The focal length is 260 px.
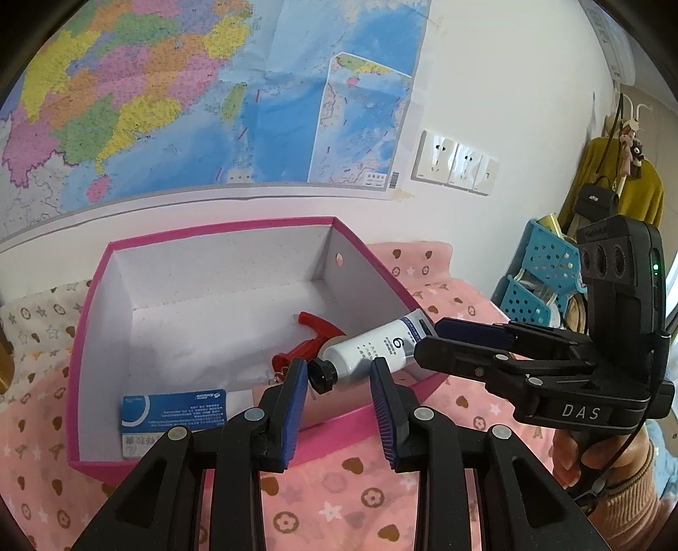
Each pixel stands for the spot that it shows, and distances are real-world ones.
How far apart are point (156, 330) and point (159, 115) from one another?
0.25m

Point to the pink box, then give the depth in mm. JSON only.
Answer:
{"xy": [204, 237], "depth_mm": 265}

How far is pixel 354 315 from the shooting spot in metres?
0.33

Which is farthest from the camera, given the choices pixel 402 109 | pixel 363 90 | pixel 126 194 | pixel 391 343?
pixel 402 109

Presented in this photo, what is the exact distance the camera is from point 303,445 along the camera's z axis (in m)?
0.15

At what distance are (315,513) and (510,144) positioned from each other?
28.11 inches

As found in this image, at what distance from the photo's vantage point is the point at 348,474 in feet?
0.65

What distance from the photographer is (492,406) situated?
0.899 feet

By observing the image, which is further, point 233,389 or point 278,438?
point 233,389

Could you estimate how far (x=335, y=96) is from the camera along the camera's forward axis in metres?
0.25

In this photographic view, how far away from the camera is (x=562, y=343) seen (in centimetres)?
13.1

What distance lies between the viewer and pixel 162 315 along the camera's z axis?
0.914 ft

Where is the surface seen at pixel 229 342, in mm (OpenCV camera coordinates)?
(-127, 52, 279)

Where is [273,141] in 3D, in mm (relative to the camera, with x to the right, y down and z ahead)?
(-79, -185, 262)

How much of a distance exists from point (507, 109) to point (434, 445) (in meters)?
0.62

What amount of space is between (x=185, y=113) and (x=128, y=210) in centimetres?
13.2

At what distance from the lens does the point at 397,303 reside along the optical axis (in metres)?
0.26

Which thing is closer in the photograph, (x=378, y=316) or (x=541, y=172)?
(x=378, y=316)
